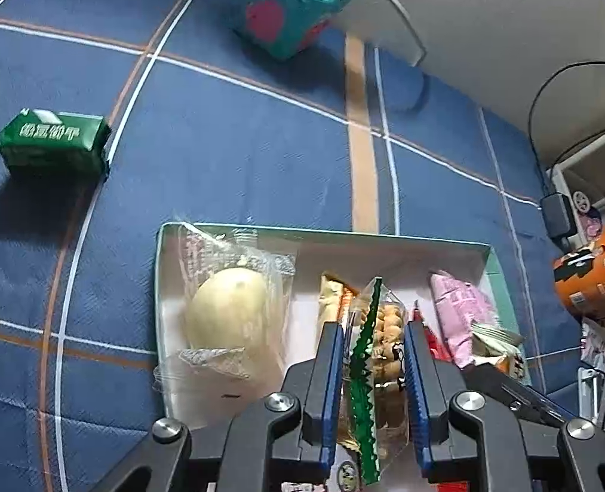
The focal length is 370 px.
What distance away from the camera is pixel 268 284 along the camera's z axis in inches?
7.50

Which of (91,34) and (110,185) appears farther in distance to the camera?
(91,34)

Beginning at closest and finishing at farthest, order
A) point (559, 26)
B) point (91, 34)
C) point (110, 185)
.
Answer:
point (110, 185), point (91, 34), point (559, 26)

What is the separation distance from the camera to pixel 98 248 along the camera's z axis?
197 mm

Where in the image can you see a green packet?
[54,142]

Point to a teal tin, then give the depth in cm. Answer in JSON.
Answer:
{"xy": [290, 8], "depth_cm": 27.4}

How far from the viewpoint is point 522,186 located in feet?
1.552

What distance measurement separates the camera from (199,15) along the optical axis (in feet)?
1.001

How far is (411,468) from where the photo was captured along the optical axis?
22.4cm

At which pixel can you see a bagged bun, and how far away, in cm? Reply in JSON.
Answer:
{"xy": [230, 312], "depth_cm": 17.6}

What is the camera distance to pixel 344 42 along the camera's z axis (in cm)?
39.6

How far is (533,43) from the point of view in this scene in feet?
1.263

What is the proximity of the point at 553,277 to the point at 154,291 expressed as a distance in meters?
0.490

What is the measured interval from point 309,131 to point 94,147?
186mm

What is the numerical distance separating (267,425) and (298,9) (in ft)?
1.031

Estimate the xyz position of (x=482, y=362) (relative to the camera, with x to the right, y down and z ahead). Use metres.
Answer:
(0.092, 0.062, 0.169)

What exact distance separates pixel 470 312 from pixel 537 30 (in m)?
0.408

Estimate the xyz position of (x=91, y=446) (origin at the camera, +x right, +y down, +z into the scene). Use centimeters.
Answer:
(-11.9, 10.5, 15.3)

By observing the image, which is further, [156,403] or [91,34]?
[91,34]

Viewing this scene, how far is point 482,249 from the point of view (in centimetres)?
31.7
